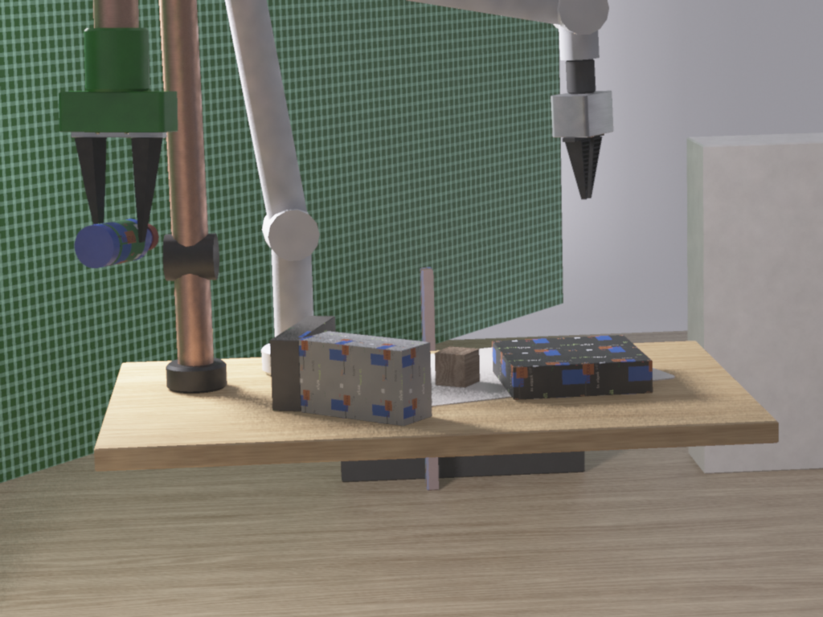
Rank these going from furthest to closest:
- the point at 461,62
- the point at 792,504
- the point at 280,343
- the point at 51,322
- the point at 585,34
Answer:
the point at 461,62 > the point at 51,322 > the point at 792,504 > the point at 585,34 > the point at 280,343

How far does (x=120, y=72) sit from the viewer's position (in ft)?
7.696

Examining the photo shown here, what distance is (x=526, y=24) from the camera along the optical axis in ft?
25.841

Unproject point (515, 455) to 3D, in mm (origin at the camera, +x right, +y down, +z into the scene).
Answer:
(271, 382, 5738)

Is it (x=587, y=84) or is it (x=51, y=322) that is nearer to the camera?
(x=587, y=84)

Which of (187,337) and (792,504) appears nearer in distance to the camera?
(187,337)

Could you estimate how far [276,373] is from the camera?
2817 mm

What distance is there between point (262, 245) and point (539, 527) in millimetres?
1766

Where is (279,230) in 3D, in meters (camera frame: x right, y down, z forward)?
(-0.180, -0.105, 2.993)

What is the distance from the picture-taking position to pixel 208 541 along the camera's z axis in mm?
5218

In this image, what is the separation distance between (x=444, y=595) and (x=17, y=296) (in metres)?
1.670

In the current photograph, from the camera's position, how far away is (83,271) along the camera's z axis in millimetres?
6021

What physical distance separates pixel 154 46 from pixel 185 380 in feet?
11.126

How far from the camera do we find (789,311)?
5.646 m

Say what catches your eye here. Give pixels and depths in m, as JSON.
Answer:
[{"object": "box", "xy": [366, 377], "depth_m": 2.744}, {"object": "bottle", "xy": [112, 243], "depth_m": 2.331}]

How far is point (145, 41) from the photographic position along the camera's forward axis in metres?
2.363

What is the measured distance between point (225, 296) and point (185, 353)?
11.845 feet

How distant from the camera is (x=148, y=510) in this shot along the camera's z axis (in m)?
5.504
